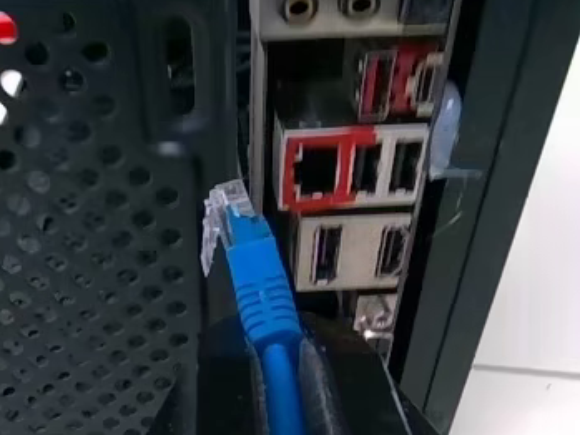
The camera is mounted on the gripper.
Q: At what distance from the camera does the port at (x=311, y=175) appear in millimetres?
A: 133 mm
Q: Can you tell how far the point at (x=230, y=80) is from the camera in millimetres?
A: 120 mm
Q: What's the range from the camera to the point at (x=501, y=244) in millimetres?
A: 149 mm
